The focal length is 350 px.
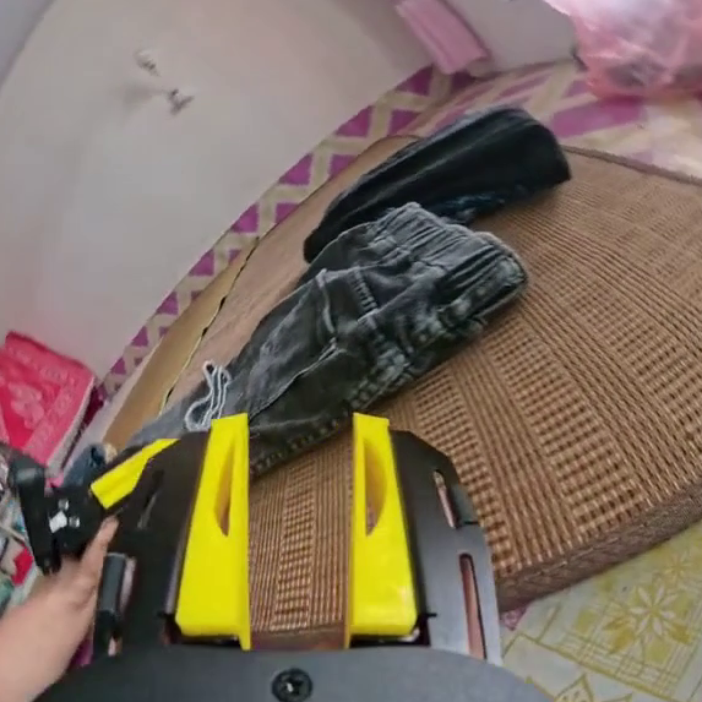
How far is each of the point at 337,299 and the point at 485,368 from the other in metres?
0.165

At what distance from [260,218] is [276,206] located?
105 millimetres

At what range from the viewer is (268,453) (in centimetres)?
28.0

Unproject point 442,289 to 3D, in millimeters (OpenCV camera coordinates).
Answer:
(64, -44, 245)

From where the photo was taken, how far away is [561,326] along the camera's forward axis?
0.210 m

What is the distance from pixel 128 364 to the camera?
218.6 cm

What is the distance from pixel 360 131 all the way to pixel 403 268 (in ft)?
5.134

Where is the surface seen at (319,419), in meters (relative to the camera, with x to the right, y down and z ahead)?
(-0.024, 0.051, 0.260)

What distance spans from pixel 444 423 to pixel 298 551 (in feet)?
0.437

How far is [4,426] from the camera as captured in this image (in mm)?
1554

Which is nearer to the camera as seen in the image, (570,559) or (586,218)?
(570,559)

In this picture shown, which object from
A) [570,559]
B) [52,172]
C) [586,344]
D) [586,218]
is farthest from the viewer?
[52,172]

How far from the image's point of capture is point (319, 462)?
26.9 cm

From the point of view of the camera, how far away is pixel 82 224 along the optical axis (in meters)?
1.623

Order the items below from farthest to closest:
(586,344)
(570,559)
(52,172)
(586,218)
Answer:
1. (52,172)
2. (586,218)
3. (586,344)
4. (570,559)

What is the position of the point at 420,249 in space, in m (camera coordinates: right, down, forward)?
(0.061, -0.090, 0.305)

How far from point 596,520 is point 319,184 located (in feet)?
5.886

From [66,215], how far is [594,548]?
2.433m

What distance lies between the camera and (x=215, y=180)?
162.1cm

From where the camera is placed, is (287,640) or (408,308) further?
(408,308)

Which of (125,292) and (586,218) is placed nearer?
(586,218)

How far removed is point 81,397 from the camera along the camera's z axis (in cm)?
205.7

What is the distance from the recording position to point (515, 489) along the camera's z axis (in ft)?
0.523
